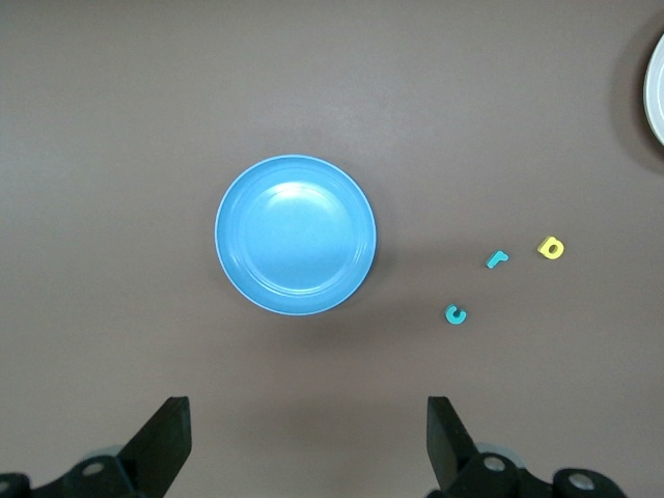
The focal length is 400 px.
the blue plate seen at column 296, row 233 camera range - 50.6cm.
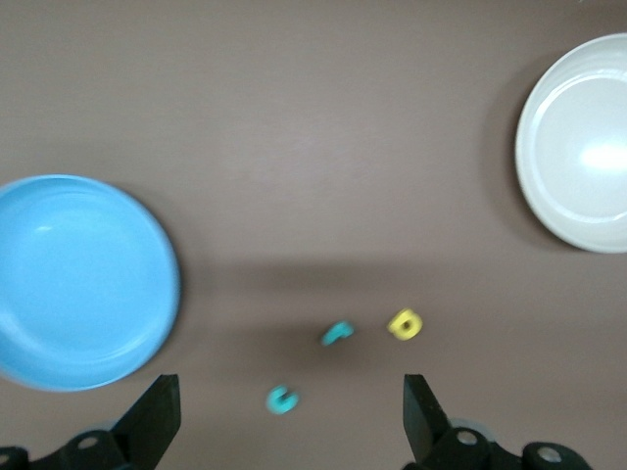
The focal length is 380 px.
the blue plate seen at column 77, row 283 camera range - 35.8cm.
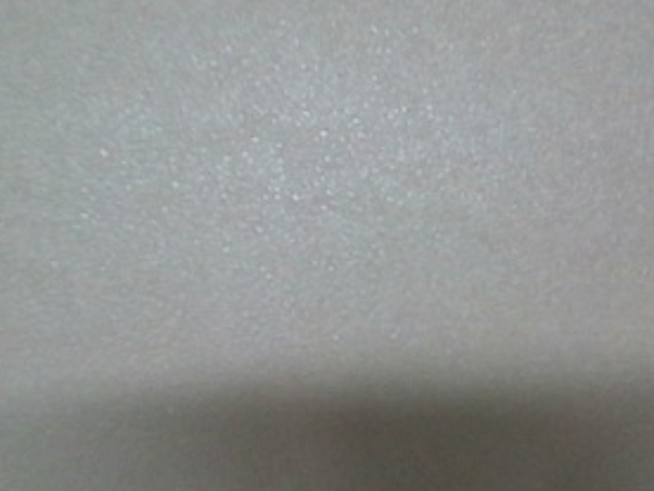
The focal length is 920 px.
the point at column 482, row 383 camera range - 15.3cm.
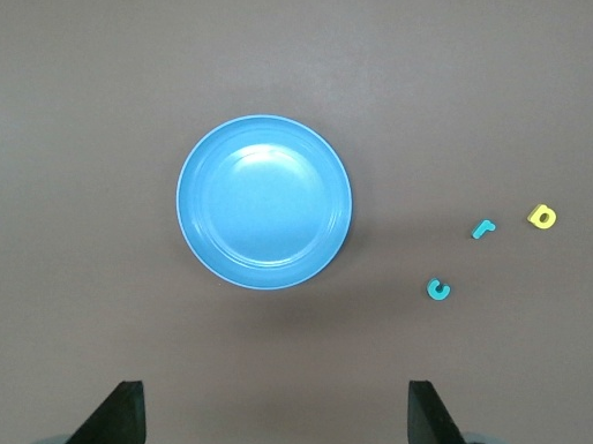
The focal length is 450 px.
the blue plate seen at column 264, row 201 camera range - 51.8cm.
